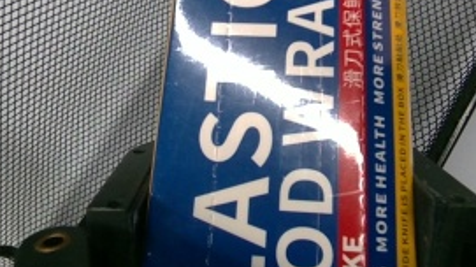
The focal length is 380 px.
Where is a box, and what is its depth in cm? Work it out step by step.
Position in the image: (280, 264)
Opposite edges: (158, 138), (410, 138)
Size in pixels = 410 − 158 = 252 px
Physical size ≈ 5.3 cm
Distance = focal length × physical size / size in pixels = 380 × 5.3 / 252 = 8.0 cm
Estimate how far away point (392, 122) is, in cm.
8.0
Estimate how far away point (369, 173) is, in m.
0.078
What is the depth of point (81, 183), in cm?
23.8
